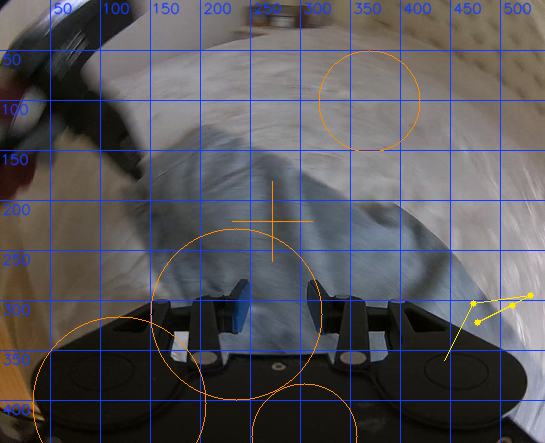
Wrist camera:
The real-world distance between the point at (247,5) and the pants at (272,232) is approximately 1918mm.
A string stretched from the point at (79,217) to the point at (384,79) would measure 759mm.
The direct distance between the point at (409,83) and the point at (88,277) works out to 854mm.
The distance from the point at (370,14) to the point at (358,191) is 1611mm.
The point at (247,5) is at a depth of 1320mm.
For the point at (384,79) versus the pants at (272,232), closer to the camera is the pants at (272,232).
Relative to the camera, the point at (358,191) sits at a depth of 298mm.
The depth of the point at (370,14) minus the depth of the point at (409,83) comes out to 531mm.
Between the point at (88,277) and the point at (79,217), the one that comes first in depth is the point at (88,277).
